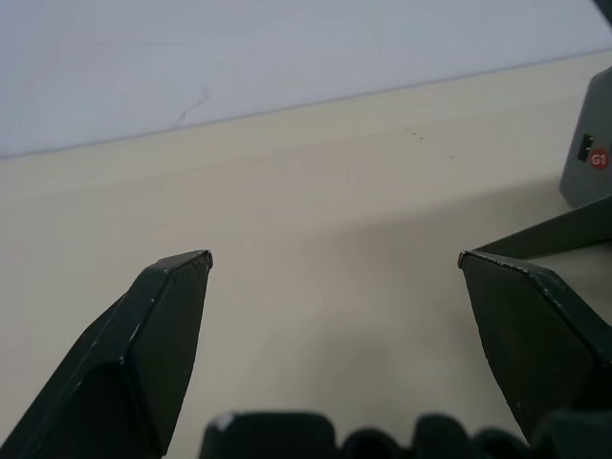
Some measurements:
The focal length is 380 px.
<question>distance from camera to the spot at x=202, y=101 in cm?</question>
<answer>around 48.3 centimetres</answer>
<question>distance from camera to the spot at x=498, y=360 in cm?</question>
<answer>around 8.3 centimetres</answer>
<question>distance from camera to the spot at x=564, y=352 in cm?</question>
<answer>around 6.5 centimetres</answer>
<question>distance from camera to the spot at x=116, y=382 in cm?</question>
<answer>around 5.9 centimetres</answer>
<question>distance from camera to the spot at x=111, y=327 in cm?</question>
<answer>around 6.3 centimetres</answer>
